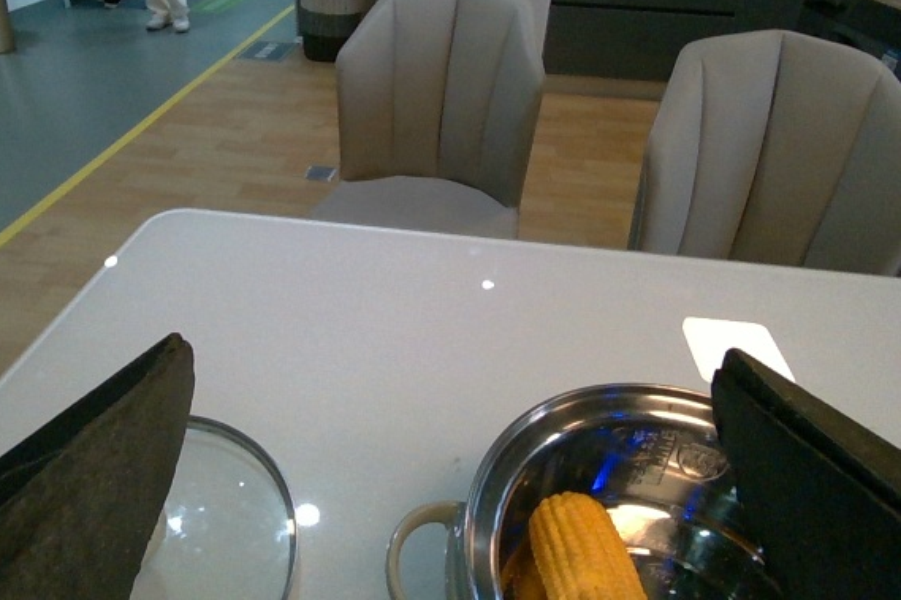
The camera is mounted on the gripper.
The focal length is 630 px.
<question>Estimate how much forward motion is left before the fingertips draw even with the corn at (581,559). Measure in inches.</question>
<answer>Roughly 4.7 in.</answer>
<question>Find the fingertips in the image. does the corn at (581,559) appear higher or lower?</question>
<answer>Lower.</answer>
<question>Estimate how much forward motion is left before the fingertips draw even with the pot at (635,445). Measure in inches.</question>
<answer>Roughly 7.2 in.</answer>
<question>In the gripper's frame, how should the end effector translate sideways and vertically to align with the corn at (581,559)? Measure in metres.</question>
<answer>Right by 0.089 m / down by 0.242 m.</answer>
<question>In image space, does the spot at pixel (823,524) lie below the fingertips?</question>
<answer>Yes.</answer>
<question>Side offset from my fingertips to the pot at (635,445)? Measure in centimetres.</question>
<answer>Right by 13.5 cm.</answer>
